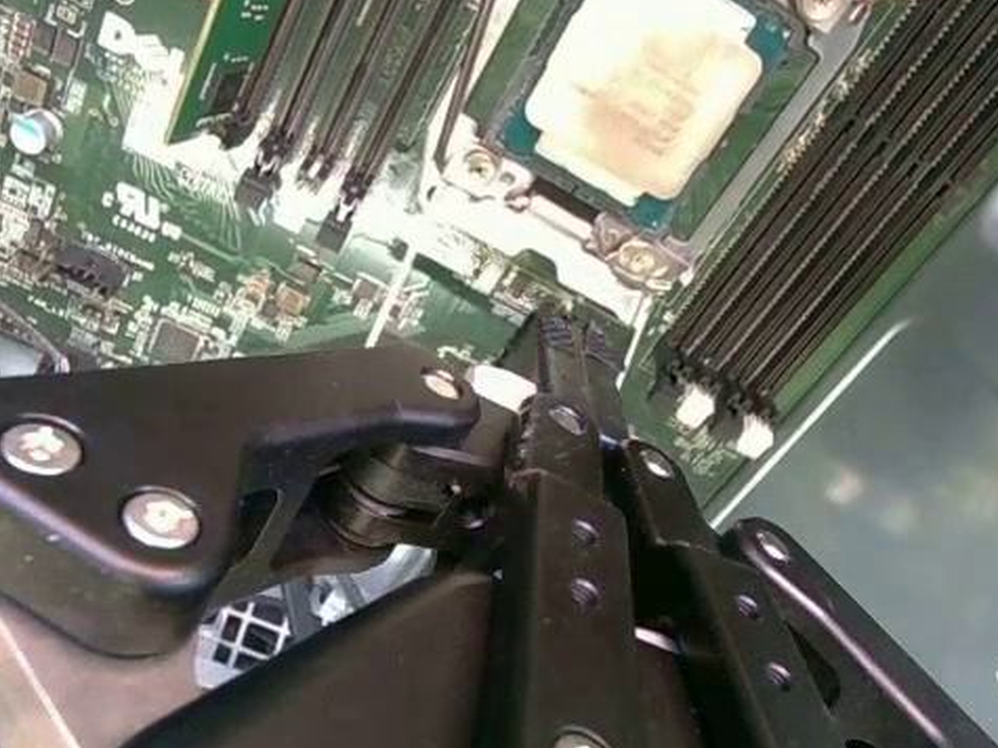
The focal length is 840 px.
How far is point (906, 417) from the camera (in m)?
0.20
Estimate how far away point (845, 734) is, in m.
0.10
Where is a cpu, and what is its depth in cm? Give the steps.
Location: (643, 91)
Endpoints: (563, 30), (727, 127)
Apparent size = √((727 − 563)² + (127 − 30)²) = 191 px
True size ≈ 4.4 cm
Depth = focal length × true size / apparent size = 840 × 4.4 / 191 = 19.4 cm
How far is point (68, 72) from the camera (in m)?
0.19
